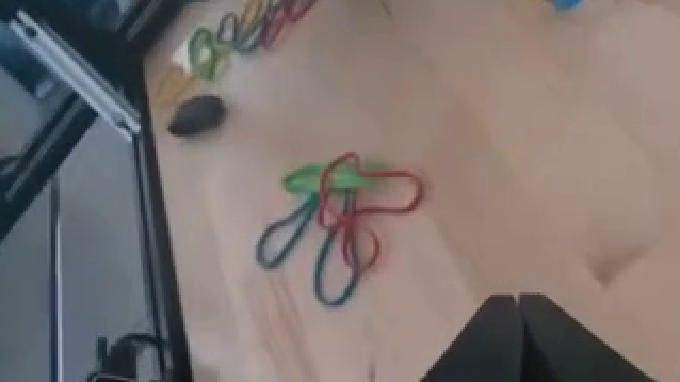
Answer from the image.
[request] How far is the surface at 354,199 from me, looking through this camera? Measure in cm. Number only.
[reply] 38.2
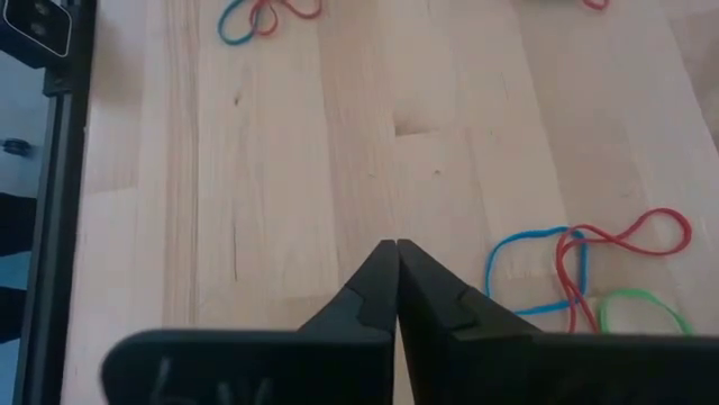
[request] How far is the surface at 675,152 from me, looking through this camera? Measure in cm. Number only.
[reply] 21.9
